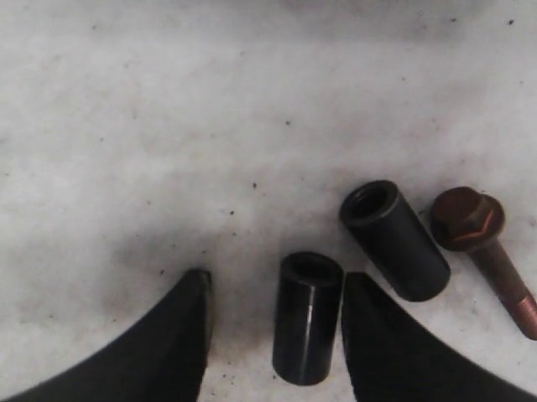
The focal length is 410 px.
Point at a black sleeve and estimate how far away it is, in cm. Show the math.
Position in the image: (307, 318)
Edge pixels: (299, 385), (314, 253)
Size in the image = √((314 - 299)² + (385 - 253)²) = 133 px
Physical size ≈ 3.5 cm
Depth = focal length × physical size / size in the image = 410 × 3.5 / 133 = 10.8 cm
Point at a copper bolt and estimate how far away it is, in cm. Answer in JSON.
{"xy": [479, 239], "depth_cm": 11.4}
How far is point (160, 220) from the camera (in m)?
0.11
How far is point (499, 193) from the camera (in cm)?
13.1
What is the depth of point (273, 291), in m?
0.12
